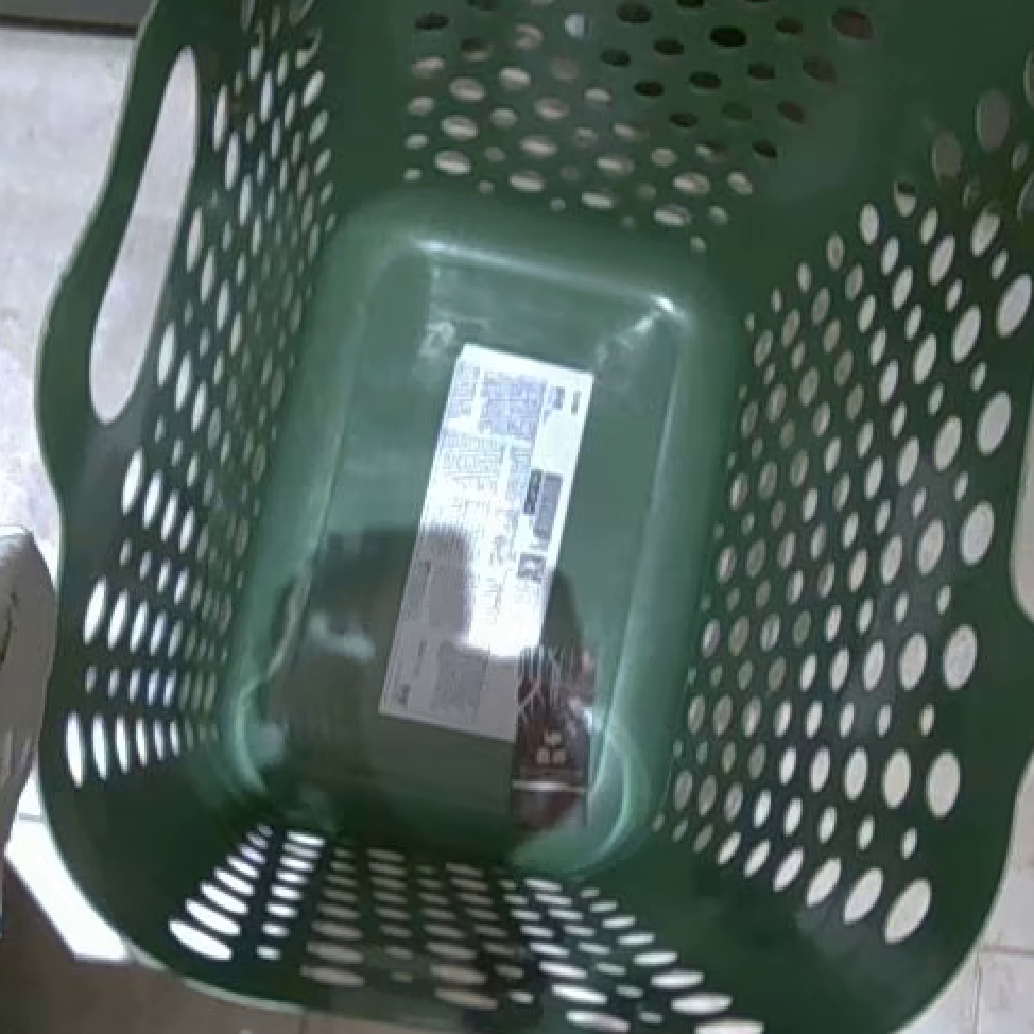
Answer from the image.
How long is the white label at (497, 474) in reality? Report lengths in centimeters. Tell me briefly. It's 19.3 cm long.
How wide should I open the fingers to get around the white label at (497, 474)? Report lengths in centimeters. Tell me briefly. I'd estimate 7.2 cm.
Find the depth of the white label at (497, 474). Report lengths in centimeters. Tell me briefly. Depth: 70.2 cm.
